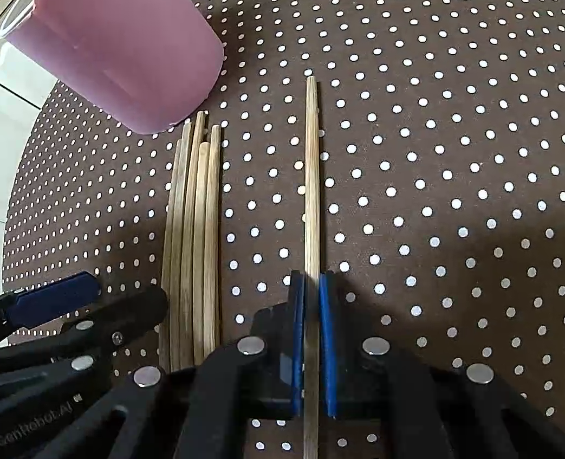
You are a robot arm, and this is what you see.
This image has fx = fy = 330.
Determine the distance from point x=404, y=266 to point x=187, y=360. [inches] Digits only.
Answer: 3.9
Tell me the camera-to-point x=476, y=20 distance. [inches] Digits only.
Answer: 4.7
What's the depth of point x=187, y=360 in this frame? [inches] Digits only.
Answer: 5.3
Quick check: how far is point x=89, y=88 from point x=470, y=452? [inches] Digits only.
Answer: 7.5
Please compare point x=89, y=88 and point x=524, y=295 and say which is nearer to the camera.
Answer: point x=524, y=295
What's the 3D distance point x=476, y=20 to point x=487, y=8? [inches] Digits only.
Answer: 0.5
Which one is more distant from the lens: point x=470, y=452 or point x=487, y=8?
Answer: point x=487, y=8
